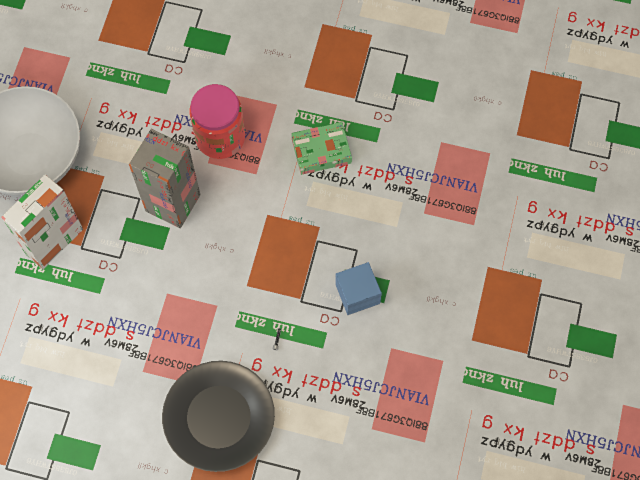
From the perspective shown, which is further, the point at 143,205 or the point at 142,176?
the point at 143,205

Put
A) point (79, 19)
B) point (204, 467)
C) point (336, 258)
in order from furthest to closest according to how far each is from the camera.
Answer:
point (79, 19) → point (336, 258) → point (204, 467)

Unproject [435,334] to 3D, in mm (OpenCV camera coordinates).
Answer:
(188, 153, 2022)

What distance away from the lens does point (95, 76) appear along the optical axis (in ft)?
7.18

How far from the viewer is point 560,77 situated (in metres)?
2.19

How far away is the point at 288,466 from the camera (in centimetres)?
194.7

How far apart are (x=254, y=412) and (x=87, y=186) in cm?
48.8

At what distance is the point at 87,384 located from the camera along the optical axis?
199.4cm

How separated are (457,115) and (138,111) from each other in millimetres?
554

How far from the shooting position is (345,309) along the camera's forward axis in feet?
6.67

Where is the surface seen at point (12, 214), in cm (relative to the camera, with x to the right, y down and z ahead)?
(-47.2, -3.9, 191.1)

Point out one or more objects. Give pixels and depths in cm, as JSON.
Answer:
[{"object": "jar", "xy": [217, 121], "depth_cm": 202.1}, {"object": "cube", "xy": [358, 288], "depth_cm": 199.0}]

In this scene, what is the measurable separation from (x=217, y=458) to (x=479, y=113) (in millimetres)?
744

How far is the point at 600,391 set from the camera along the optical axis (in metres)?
1.99

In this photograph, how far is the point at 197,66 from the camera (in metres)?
2.19

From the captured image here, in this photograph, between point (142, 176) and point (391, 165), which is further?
point (391, 165)

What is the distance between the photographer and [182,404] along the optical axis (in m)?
1.97

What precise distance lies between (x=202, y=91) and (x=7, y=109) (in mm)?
356
